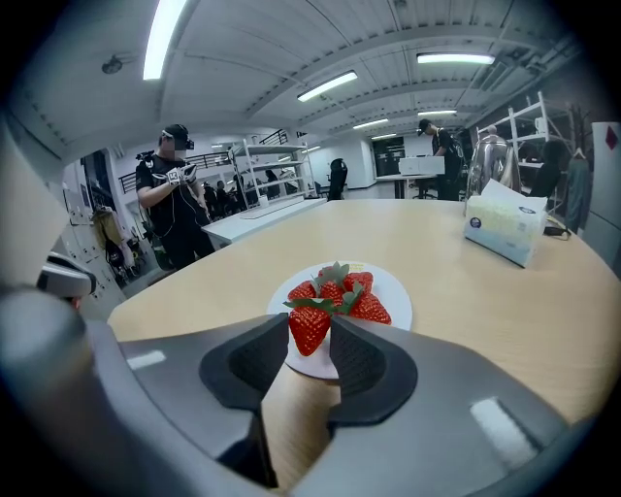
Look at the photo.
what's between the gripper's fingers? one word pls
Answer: Strawberry
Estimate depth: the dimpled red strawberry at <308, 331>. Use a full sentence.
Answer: The camera is 0.10 metres from the dimpled red strawberry at <308, 331>.
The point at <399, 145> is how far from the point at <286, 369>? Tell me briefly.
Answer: My estimate is 6.23 metres.
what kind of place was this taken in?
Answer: an indoor workshop or lab
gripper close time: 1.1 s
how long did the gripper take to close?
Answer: 1.1 s
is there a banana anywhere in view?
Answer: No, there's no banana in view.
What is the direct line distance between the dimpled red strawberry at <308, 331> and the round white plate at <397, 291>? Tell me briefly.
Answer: I get 0.10 metres.
